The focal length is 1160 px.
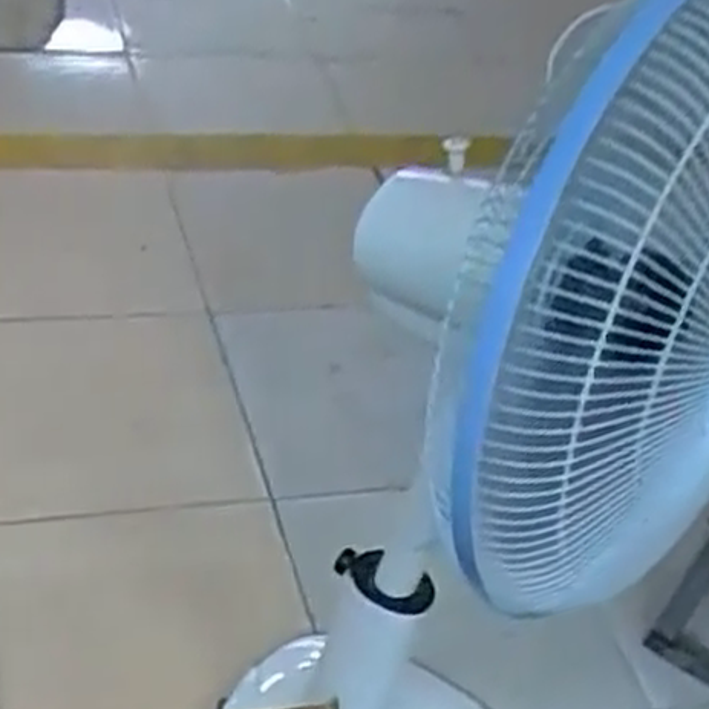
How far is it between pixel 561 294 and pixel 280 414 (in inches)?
44.51

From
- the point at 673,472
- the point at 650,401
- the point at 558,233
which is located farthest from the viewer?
the point at 673,472

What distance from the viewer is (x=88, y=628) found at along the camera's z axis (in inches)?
55.87

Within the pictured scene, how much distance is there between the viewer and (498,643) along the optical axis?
55.98 inches

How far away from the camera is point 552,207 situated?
605 millimetres

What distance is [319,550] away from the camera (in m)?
1.464

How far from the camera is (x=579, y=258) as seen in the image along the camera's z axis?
2.001ft

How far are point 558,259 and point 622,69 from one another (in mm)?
100

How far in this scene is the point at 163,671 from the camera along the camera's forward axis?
1.396 meters

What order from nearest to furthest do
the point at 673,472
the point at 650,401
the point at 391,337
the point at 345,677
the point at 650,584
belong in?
the point at 650,401 → the point at 673,472 → the point at 345,677 → the point at 650,584 → the point at 391,337

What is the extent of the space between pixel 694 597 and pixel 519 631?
24.6 cm

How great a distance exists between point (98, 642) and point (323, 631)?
28.8 cm

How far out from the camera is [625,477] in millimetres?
712

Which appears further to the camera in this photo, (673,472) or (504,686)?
(504,686)

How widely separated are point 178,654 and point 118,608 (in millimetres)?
99

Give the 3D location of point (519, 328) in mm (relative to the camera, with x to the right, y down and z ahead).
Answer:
(85, -12, 618)

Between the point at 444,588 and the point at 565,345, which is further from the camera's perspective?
the point at 444,588

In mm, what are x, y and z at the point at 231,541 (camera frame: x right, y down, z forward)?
(-163, 248, 1520)

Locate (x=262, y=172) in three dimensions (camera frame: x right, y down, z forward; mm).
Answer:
(-165, -319, 2105)

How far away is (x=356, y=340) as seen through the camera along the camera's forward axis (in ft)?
5.757

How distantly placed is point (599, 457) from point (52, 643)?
0.940m

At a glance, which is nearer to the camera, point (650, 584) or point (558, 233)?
point (558, 233)

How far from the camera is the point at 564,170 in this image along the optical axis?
0.610m
